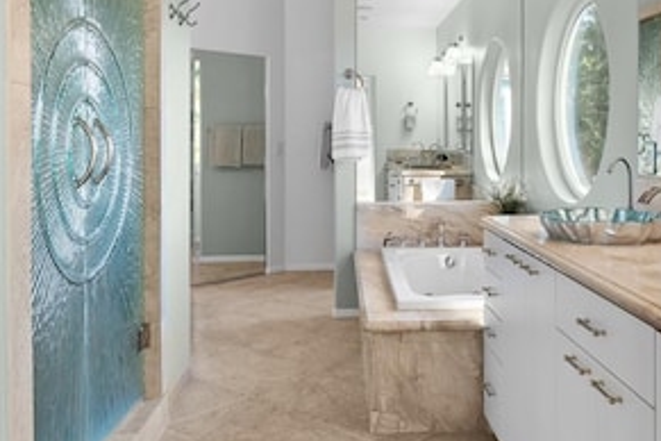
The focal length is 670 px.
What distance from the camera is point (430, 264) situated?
4198mm

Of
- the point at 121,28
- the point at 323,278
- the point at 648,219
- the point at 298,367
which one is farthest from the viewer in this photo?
the point at 323,278

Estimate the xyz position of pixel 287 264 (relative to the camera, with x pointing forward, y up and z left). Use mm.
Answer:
(6231, -378, 370)

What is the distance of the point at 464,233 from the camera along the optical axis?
4522 mm

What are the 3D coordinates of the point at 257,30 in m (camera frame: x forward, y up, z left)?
(5.84, 1.68, 0.63)

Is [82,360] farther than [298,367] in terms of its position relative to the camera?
No

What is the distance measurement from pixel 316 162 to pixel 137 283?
3383 millimetres

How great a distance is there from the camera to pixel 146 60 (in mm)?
2798

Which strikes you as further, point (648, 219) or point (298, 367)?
point (298, 367)

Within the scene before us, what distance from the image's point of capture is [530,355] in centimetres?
205

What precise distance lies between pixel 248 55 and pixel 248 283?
1959mm

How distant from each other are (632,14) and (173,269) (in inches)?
90.3

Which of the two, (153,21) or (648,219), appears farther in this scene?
(153,21)

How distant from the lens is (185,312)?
11.3ft

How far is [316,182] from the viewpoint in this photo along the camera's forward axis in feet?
20.0

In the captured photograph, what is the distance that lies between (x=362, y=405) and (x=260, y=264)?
341cm

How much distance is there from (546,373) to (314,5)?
469 centimetres

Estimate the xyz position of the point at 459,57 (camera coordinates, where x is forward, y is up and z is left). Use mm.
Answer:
(5146, 1285, -1028)

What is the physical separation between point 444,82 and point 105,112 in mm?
3313

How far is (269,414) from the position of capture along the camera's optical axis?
3.10 m

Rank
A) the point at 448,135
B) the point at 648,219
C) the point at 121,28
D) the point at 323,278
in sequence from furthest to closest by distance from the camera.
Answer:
the point at 323,278 → the point at 448,135 → the point at 121,28 → the point at 648,219

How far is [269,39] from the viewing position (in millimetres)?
5923

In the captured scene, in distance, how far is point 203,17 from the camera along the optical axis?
216 inches
